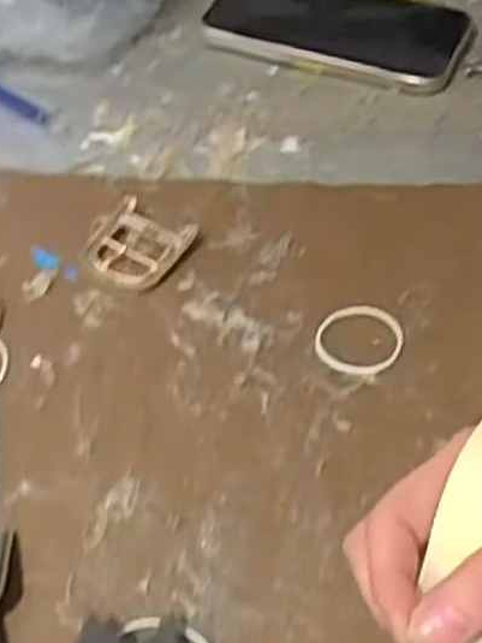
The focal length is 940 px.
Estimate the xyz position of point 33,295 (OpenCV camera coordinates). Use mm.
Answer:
(-104, -12, 478)

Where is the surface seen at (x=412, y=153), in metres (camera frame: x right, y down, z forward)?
(0.095, -0.091, 0.536)

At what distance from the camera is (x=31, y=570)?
1.229 ft

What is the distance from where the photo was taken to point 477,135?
0.545 m

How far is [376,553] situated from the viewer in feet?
0.977

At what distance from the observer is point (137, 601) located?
363 millimetres

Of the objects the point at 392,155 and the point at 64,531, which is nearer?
the point at 64,531

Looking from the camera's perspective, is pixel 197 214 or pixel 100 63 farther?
pixel 100 63

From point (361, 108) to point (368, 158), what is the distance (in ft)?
0.130

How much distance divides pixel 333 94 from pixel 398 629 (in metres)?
0.372

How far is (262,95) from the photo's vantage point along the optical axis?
0.587 meters

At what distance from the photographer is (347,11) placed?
2.061 ft

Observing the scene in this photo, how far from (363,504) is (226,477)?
6.0 cm

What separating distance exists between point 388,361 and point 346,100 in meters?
0.196

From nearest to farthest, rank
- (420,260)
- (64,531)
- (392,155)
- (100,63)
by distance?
1. (64,531)
2. (420,260)
3. (392,155)
4. (100,63)

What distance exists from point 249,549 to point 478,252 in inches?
7.77

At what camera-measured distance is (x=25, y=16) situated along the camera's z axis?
0.557 meters

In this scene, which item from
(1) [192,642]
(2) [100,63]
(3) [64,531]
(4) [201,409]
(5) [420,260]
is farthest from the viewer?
(2) [100,63]

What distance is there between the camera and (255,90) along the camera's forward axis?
1.937 feet

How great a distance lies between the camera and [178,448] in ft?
1.362

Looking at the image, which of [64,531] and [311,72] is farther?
[311,72]

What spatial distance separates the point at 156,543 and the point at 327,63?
0.331 meters

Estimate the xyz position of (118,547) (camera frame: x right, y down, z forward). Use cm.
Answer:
(-5.1, 9.3, 38.0)
